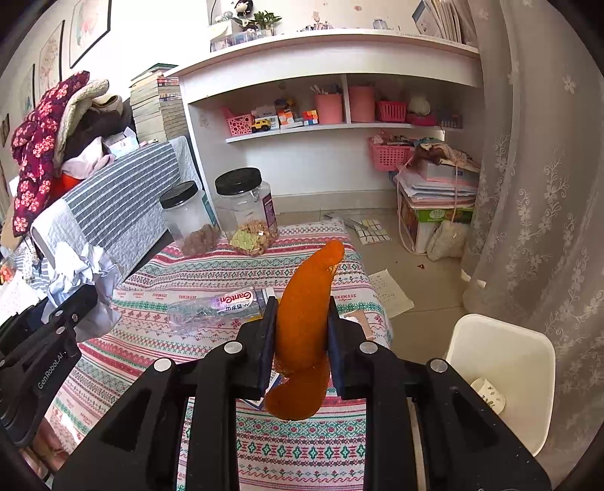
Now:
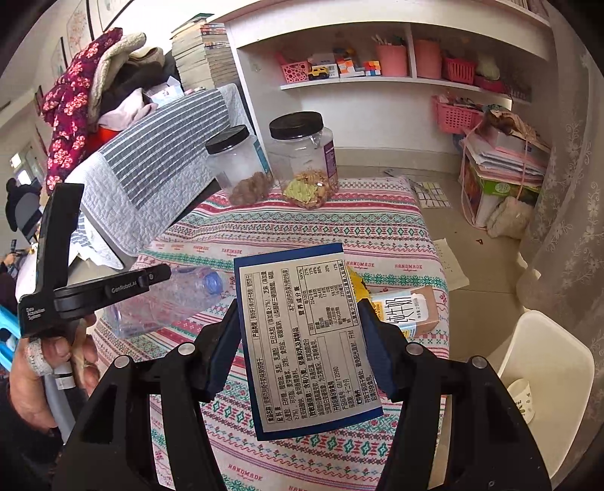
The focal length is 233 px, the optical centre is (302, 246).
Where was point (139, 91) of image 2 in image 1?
[99, 139]
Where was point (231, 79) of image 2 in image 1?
[182, 131]
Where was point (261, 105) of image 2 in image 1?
[208, 159]
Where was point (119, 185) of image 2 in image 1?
[82, 234]
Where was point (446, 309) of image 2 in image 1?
[383, 328]
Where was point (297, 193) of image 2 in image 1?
[242, 242]
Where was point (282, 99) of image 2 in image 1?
[227, 152]
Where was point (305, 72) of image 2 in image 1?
[249, 125]
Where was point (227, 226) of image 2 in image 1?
[181, 275]
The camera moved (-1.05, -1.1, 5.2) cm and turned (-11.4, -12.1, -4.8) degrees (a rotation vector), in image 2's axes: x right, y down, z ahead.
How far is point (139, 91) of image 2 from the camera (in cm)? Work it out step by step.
Same point in image 1: (99, 139)
Lens distortion: too large to triangulate
Depth by eye: about 49.2 cm
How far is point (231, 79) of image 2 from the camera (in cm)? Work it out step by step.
Same point in image 1: (182, 131)
Lens distortion: too large to triangulate
Depth by eye: about 73.9 cm
